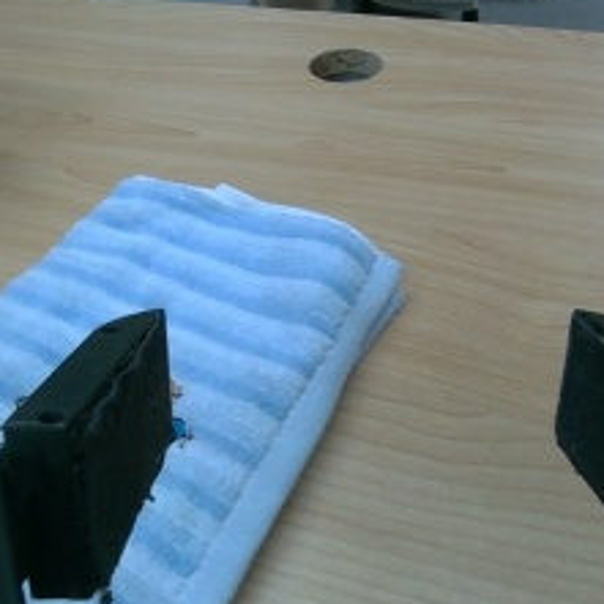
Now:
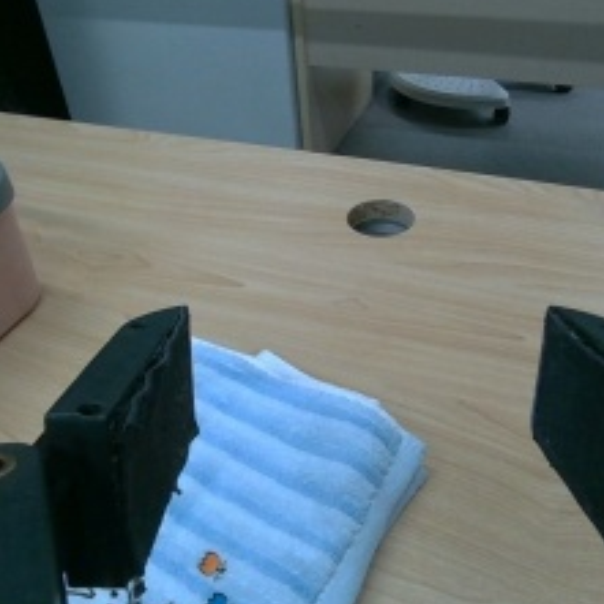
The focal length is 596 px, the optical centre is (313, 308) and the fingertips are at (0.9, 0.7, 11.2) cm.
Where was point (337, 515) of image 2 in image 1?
[306, 330]
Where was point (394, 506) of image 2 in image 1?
[370, 327]
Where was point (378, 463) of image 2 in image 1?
[351, 279]
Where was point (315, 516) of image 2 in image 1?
[282, 335]
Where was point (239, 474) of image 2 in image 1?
[194, 302]
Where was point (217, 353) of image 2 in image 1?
[166, 188]
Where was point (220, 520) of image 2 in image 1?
[174, 347]
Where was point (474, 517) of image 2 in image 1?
[457, 337]
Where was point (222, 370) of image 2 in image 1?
[173, 203]
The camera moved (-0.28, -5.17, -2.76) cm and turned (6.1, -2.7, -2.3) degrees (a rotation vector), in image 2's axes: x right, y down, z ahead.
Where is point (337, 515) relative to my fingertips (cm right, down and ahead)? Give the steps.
Same point in image 1: (306, 330)
Lens distortion: small
With the camera's turn undone = (306, 330) rotated by (-6.1, 2.7, 2.3) degrees = (332, 394)
Disparity in y = 394 - 515 = -121 px
Pixels from centre = 394 - 308 = 86 px
Depth = (focal length * move down - pixels from centre * move ahead) / disparity = (596 * (-5.17) - 86 * (-2.76)) / (-121) = (-3081.32 - (-237.36)) / (-121) = -2843.96 / (-121) = 23.5 cm
Right of the camera = (x - centre x) * depth / focal length = (337 - 313) * 23.5 / 596 = 0.9 cm
Down from the camera = (y - centre y) * depth / focal length = (515 - 308) * 23.5 / 596 = 8.2 cm
From the fingertips = (right, down, depth) - fingertips = (0.9, 8.2, 23.5) - (0.9, 0.7, 11.2) = (0.0, 7.5, 12.3) cm
Between the fingers? no
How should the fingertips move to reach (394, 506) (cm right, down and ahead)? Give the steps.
Same point in image 1: (370, 327)
Lens distortion: small
With the camera's turn undone = (370, 327) rotated by (-6.1, 2.7, 2.3) degrees = (397, 394)
Disparity in y = 394 - 506 = -112 px
Pixels from centre = 394 - 308 = 86 px
Depth = (focal length * move down - pixels from centre * move ahead) / disparity = (596 * (-5.17) - 86 * (-2.76)) / (-112) = (-3081.32 - (-237.36)) / (-112) = -2843.96 / (-112) = 25.4 cm
Right of the camera = (x - centre x) * depth / focal length = (394 - 313) * 25.4 / 596 = 3.5 cm
Down from the camera = (y - centre y) * depth / focal length = (506 - 308) * 25.4 / 596 = 8.4 cm
From the fingertips = (right, down, depth) - fingertips = (3.5, 8.4, 25.4) - (0.9, 0.7, 11.2) = (2.6, 7.7, 14.2) cm
Between the fingers? no
